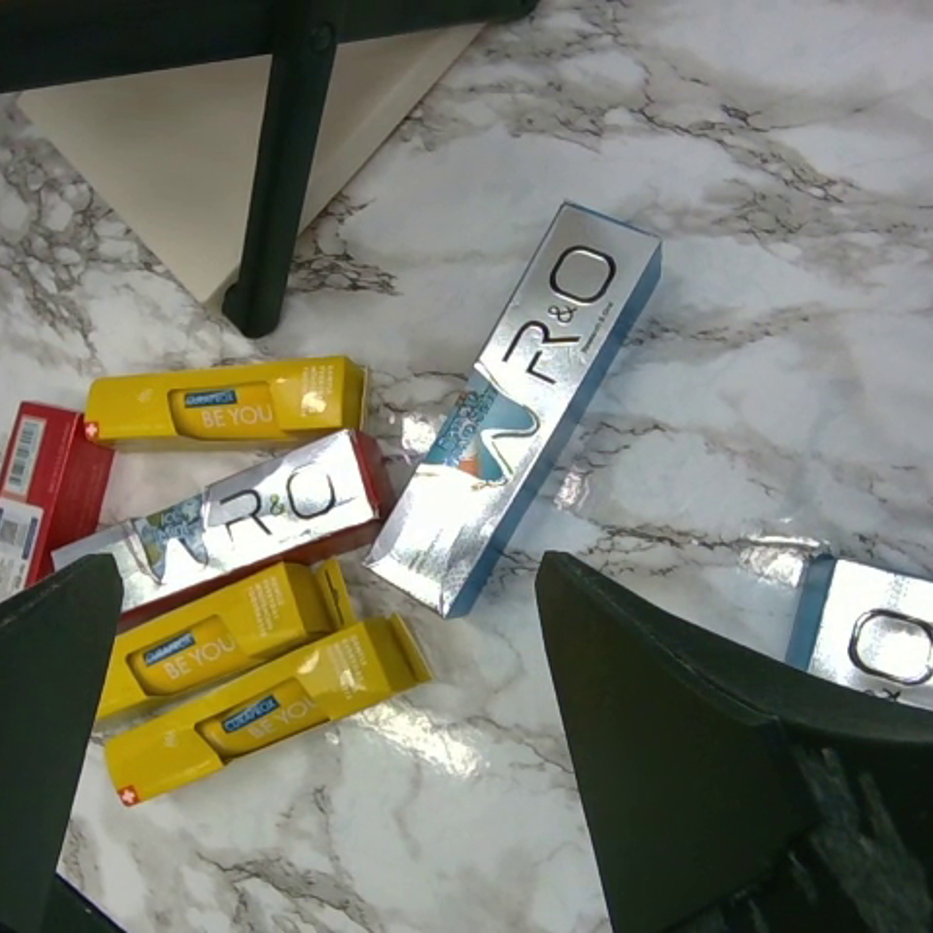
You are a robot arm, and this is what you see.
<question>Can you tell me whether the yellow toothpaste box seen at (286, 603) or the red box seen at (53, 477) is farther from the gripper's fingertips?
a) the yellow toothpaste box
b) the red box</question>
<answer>b)</answer>
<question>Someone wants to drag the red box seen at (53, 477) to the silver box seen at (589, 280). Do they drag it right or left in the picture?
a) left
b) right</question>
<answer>b)</answer>
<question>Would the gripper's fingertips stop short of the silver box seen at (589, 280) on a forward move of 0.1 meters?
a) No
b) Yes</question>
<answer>b)</answer>
